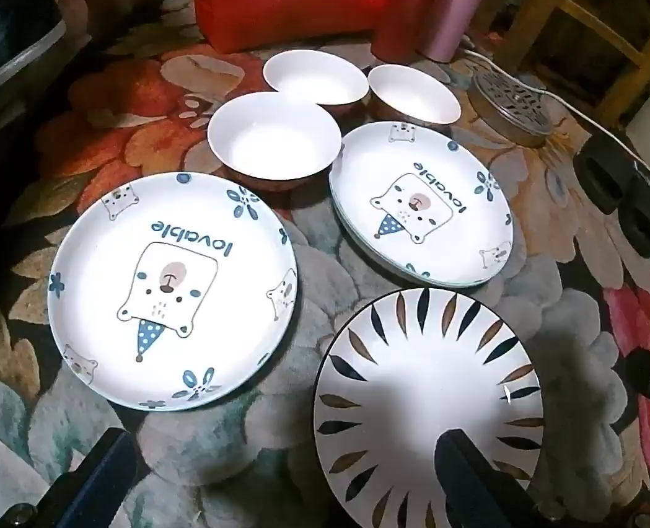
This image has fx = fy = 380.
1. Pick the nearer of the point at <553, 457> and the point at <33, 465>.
the point at <33, 465>
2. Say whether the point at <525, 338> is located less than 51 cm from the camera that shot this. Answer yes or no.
yes
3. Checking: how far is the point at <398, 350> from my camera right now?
around 29.1 cm
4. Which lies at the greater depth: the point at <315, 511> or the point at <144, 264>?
the point at <144, 264>
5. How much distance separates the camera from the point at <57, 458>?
around 19.9 cm
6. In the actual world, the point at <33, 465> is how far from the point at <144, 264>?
around 18.3 cm
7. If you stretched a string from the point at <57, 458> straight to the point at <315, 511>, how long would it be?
around 19.5 cm
